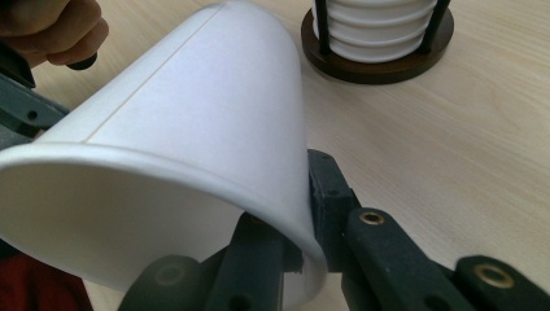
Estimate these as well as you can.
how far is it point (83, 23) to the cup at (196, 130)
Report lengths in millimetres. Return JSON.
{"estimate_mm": 154}
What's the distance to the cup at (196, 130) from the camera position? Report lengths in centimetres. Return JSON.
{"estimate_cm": 6.6}
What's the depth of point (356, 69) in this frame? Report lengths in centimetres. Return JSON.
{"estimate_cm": 18.6}
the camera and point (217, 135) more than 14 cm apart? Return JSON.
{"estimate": false}
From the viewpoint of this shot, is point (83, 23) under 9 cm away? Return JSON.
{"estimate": false}
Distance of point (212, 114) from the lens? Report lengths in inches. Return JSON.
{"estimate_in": 2.8}
